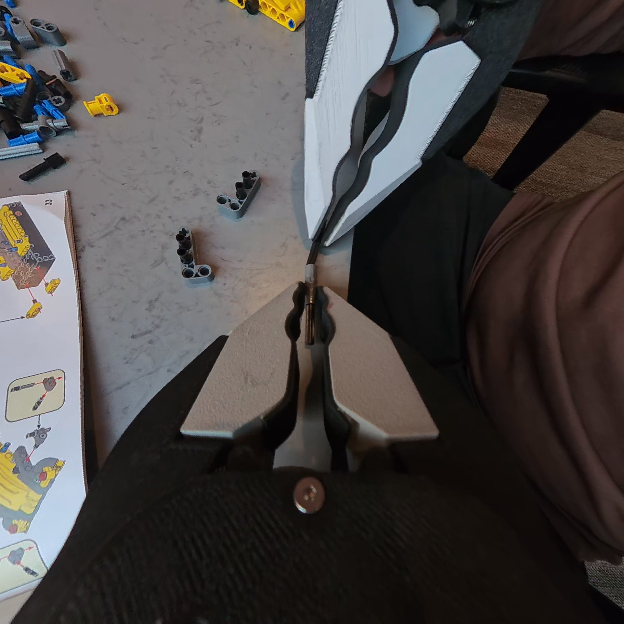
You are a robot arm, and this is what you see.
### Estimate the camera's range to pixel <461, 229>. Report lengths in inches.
Approx. 11.5 in.

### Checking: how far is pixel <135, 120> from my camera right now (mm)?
Approx. 164 mm.

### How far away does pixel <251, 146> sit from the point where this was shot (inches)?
Approx. 6.8 in.

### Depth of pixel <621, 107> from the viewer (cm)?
Approx. 25.7 cm.

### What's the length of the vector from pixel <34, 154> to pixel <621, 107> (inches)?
Approx. 19.2 in.

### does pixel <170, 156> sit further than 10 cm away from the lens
Yep.

